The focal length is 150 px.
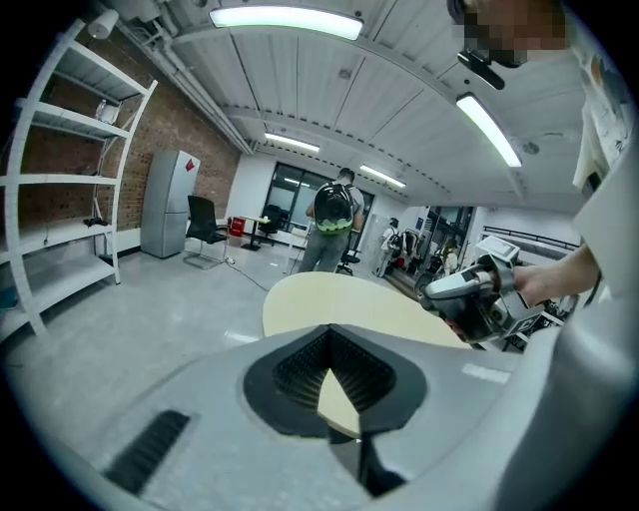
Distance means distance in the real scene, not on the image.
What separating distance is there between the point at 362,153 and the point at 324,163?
213.4 cm

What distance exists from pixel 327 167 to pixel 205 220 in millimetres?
4135

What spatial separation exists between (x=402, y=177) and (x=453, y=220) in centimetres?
376.1

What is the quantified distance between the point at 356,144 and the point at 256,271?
3.144 m

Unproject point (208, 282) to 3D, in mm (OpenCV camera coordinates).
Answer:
(-1457, 376, 1574)

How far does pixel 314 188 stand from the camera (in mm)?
4874

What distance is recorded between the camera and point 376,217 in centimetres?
464.0

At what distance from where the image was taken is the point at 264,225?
4227mm

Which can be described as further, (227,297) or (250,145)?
(250,145)

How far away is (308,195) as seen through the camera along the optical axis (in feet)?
16.052

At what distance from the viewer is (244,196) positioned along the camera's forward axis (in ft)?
14.400

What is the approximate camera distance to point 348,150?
327.3cm

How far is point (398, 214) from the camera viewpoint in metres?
5.183

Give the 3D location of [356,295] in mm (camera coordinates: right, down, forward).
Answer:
(168, 233, 785)

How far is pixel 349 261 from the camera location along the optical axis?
3.600 meters

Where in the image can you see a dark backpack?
(334,215)

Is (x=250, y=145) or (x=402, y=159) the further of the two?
(x=250, y=145)

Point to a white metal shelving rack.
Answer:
(59, 180)

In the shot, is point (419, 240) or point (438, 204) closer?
point (438, 204)
